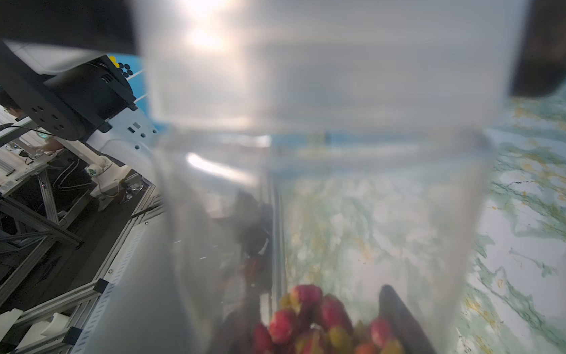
- How far is the point at [448, 312] to the point at [101, 304]?
1) 782.8 cm 2) 165.4 cm 3) 76.0 cm 4) 359.8 cm
- 3)
- Between the point at [563, 169] and the point at [513, 279], what's the distance?
1) 13.9 cm 2) 33.8 cm 3) 21.7 cm
- 3)
- Work out how far the point at [448, 312] is from the camera's viewpoint.
1) 26.6 cm 2) 38.4 cm 3) 55.5 cm 4) 80.1 cm
- 1)
- camera to the point at [163, 302] distance pls
1) 77.2 cm 2) 37.5 cm 3) 53.8 cm
- 3)
- From the camera, how far is the point at [563, 169]?
1) 31.9 cm 2) 114.0 cm 3) 60.3 cm 4) 215.6 cm
- 1)
